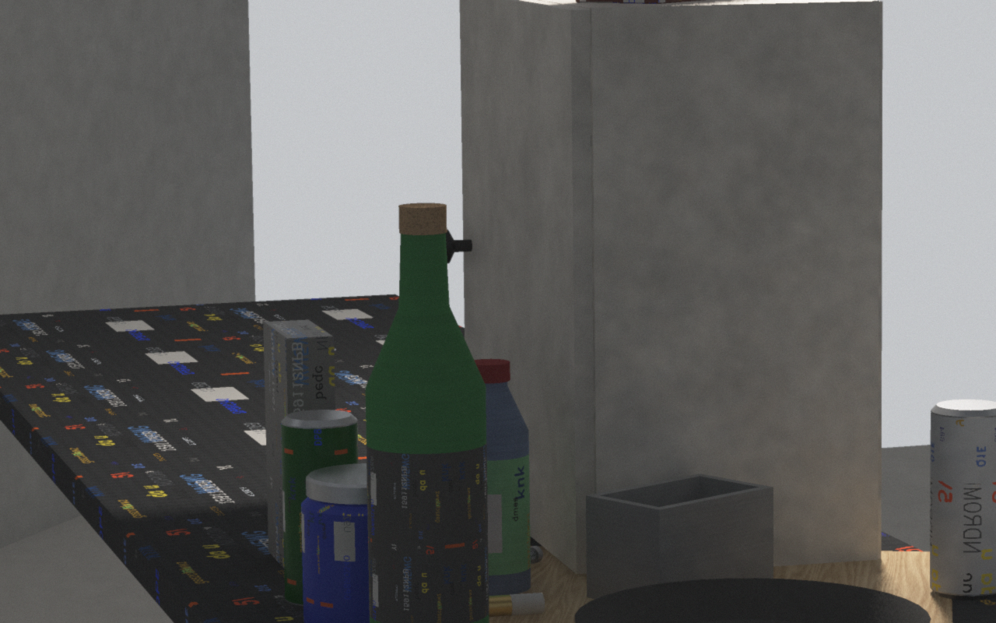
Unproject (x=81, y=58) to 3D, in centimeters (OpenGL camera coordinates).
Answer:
(-84.1, 51.0, -656.7)

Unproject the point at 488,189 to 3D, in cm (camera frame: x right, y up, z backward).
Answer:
(-0.8, 9.6, -257.1)

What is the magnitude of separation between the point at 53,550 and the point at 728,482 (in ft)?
13.508

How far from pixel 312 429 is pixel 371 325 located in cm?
141.8

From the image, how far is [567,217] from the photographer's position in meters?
2.328

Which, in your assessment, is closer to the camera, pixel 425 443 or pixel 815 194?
pixel 425 443

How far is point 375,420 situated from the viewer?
203.3 centimetres

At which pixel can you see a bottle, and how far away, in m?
(426, 448), 2.019 m

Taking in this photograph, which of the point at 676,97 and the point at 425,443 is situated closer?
the point at 425,443

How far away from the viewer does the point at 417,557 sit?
202.9 cm

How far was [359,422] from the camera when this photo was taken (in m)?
3.017

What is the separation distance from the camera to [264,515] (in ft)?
8.510

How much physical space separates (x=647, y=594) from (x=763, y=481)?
194 millimetres

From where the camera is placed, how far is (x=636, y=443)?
2.343m

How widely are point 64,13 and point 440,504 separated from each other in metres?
4.603

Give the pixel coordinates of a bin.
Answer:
(678,533)

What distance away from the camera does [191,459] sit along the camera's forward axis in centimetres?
284.3

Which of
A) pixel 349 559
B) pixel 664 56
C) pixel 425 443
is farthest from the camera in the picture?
pixel 664 56

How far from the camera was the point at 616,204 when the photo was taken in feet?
7.600
